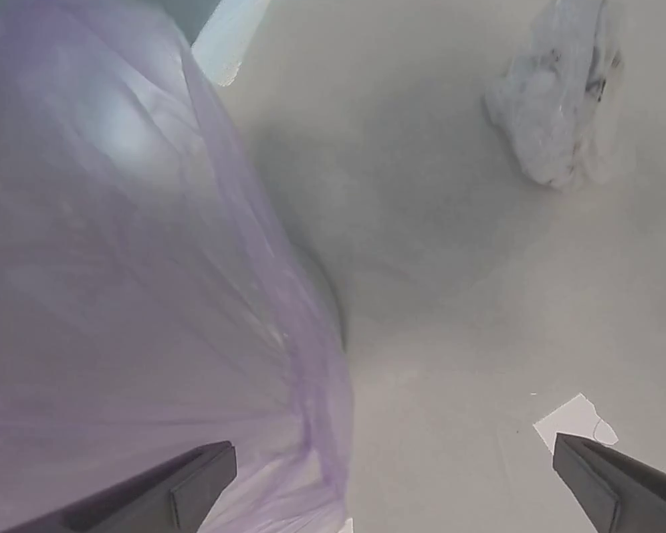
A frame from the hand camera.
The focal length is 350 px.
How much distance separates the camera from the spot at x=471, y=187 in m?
Depth: 0.231 m.
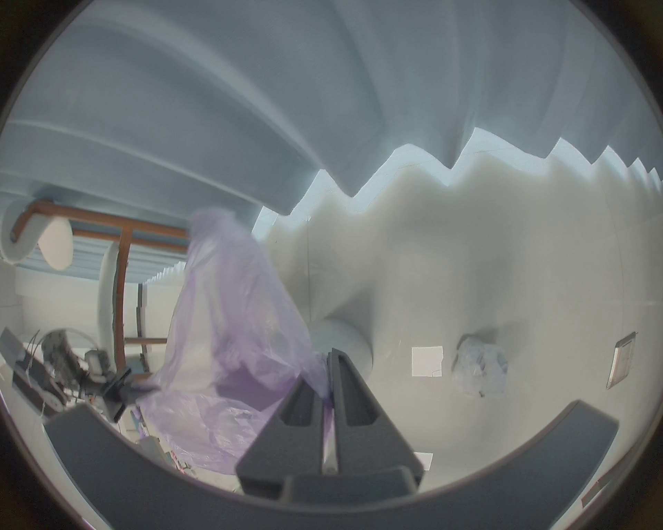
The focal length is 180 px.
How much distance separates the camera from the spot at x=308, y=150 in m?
Depth: 0.245 m.
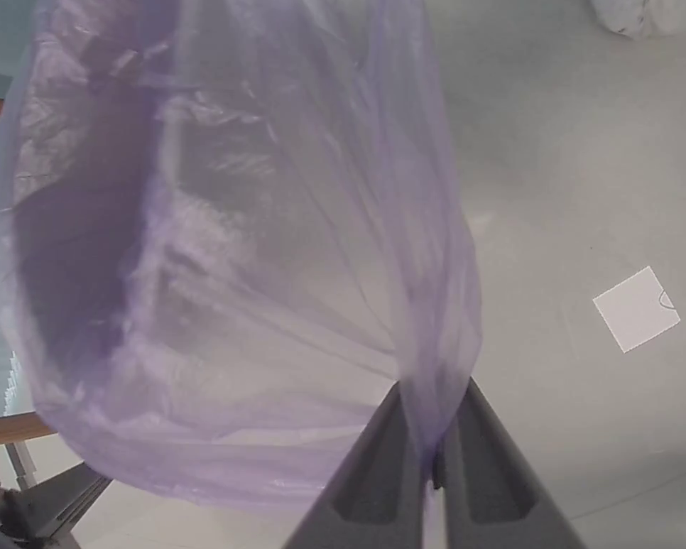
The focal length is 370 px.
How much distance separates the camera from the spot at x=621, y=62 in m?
Depth: 0.187 m.
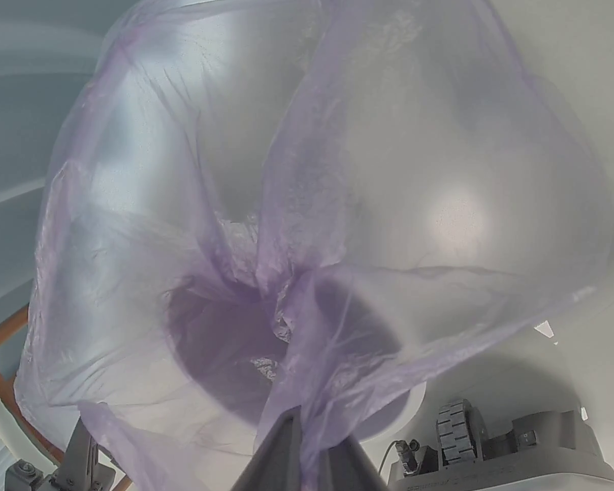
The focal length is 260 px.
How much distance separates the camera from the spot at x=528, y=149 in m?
Depth: 0.271 m.
